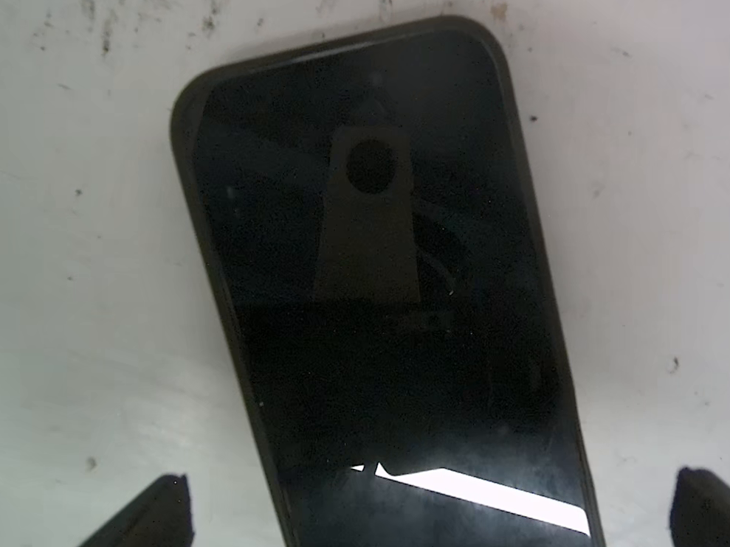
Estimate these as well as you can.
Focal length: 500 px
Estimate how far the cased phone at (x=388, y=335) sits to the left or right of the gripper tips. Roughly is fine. Left 1 cm
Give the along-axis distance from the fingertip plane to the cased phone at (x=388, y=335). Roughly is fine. About 3 cm
